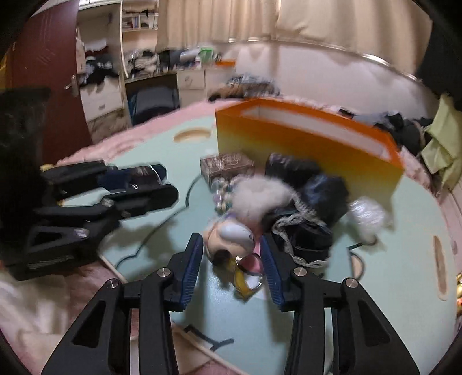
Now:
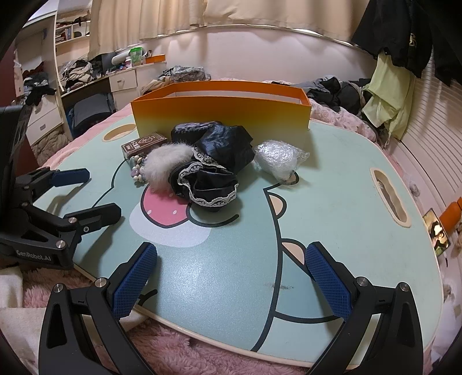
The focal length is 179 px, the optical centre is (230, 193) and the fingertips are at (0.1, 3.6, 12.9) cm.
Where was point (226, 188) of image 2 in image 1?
[324, 251]
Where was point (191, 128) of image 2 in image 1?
[287, 164]
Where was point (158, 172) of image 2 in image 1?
[251, 211]
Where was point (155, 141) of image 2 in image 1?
[241, 165]
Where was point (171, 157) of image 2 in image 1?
[267, 197]
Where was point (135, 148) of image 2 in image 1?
[219, 168]
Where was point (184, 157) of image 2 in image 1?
[282, 200]
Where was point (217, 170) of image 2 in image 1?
[319, 228]
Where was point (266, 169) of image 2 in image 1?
[352, 225]
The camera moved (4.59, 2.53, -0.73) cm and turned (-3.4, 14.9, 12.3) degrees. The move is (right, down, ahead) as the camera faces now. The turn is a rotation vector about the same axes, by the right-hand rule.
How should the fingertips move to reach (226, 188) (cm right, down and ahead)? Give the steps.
Same point in image 1: (324, 251)
Lens distortion: too large to triangulate
Depth ≈ 13.3 cm
Right of the camera = (x − centre x) × depth ÷ focal length = (226 − 230) × 13.3 ÷ 179 = -0.3 cm
Down from the camera = (y − centre y) × depth ÷ focal length = (188 − 193) × 13.3 ÷ 179 = -0.4 cm
Offset = (right, down, depth) − fingertips = (-0.3, -0.4, 13.3) − (0.1, 3.6, 12.9) = (-0.4, -4.0, 0.4) cm
Between the fingers? no
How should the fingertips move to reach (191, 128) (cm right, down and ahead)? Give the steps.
Same point in image 1: (287, 164)
Lens distortion: too large to triangulate
Depth ≈ 17.9 cm
Right of the camera ≈ -4.2 cm
Down from the camera ≈ -7.0 cm
Offset = (right, down, depth) − fingertips = (-4.2, -7.0, 17.9) − (0.1, 3.6, 12.9) = (-4.3, -10.6, 5.0) cm
Between the fingers? no
